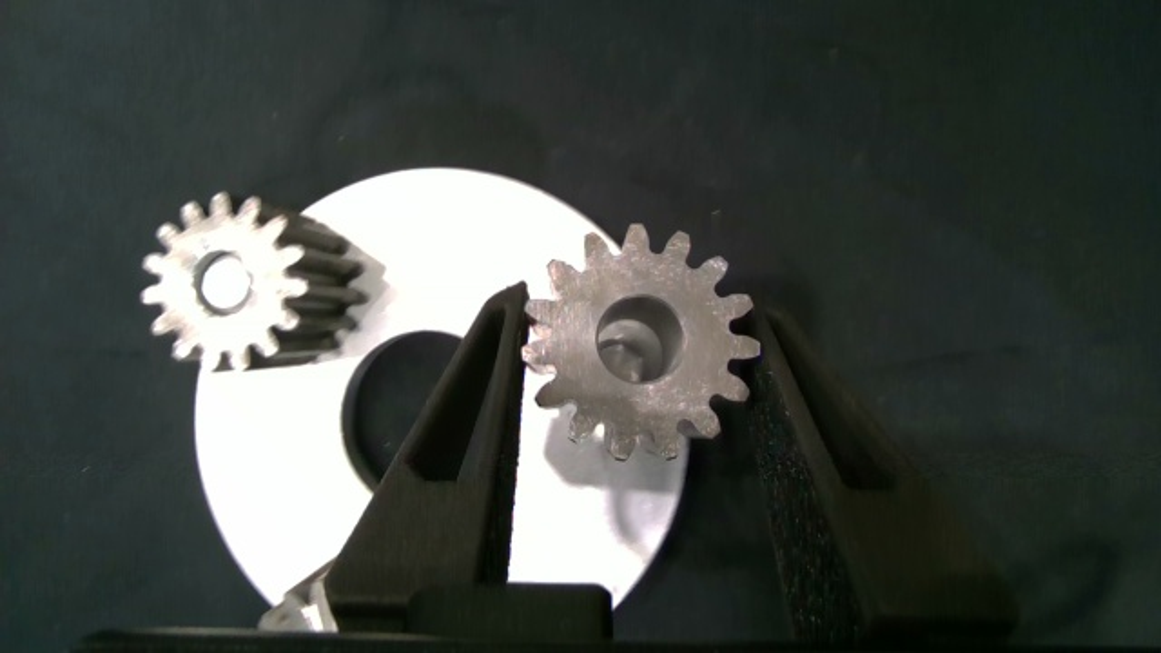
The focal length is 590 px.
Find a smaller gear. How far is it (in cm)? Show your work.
Location: (251, 292)
Endpoints: (253, 198), (253, 365)
Apparent size = 365 - 198 = 167 px
Physical size ~ 3.9 cm
Distance from the camera = focal length * physical size / apparent size = 590 * 3.9 / 167 = 13.8 cm
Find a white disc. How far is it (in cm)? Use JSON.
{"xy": [461, 233], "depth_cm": 16.1}
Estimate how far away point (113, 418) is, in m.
0.180
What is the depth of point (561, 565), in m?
0.157
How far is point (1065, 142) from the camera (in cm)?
15.3
